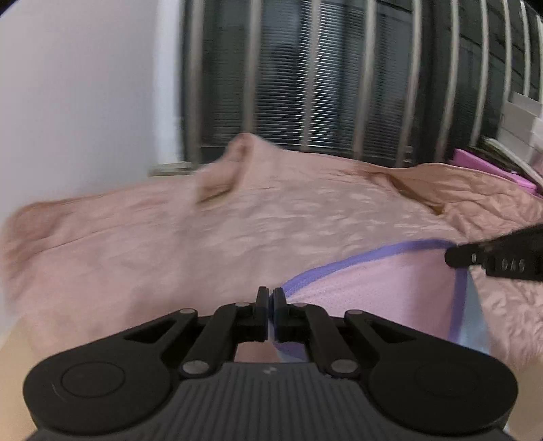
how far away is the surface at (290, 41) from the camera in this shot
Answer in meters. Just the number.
0.48
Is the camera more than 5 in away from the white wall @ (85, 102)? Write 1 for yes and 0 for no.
1
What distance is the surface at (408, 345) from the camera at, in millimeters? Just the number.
65
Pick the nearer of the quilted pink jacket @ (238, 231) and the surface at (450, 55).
quilted pink jacket @ (238, 231)
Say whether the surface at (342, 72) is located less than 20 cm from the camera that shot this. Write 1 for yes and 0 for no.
0
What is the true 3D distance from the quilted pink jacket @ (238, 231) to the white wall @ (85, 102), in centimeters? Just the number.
35
